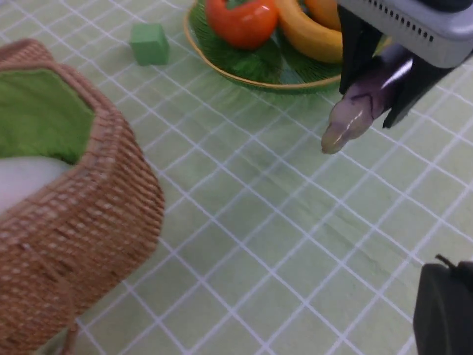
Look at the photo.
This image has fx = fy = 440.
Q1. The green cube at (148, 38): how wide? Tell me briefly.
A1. Looks like 1.7 inches.

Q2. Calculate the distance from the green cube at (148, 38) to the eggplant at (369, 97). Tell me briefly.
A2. It's about 11.6 inches.

